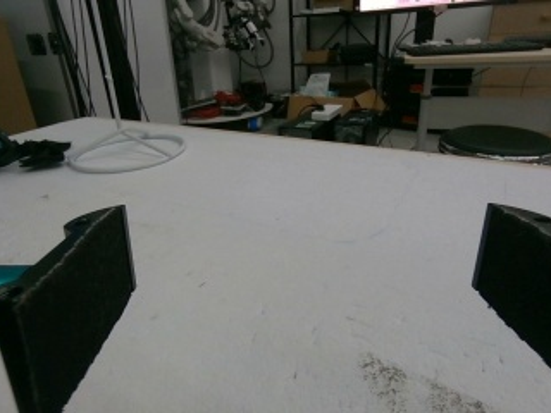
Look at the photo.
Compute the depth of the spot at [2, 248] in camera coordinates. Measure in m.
approximately 0.260m

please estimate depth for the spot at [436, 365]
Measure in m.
approximately 0.159m

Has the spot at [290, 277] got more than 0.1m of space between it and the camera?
yes

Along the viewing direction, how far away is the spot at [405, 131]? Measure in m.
approximately 2.636m

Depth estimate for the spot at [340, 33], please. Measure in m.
approximately 3.005m

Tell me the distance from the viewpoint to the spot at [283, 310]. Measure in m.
approximately 0.193m

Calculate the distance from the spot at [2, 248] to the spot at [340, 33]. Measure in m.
approximately 3.170m

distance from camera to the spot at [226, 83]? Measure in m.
approximately 2.841m

